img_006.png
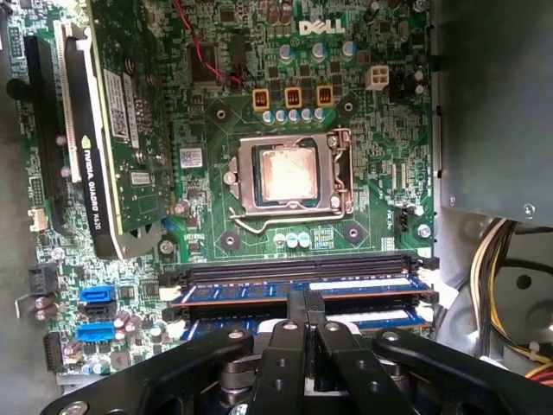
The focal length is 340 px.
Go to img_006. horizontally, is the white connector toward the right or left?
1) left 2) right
2) right
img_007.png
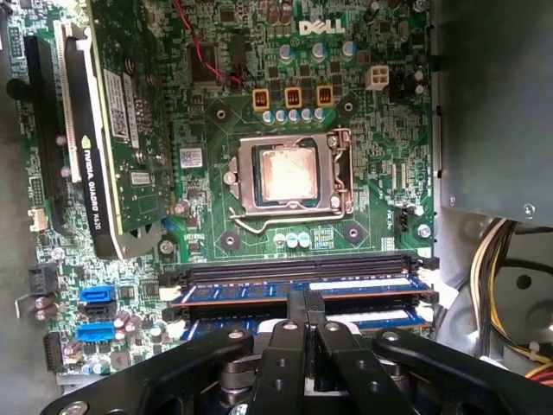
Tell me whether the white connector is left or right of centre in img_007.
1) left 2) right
2) right
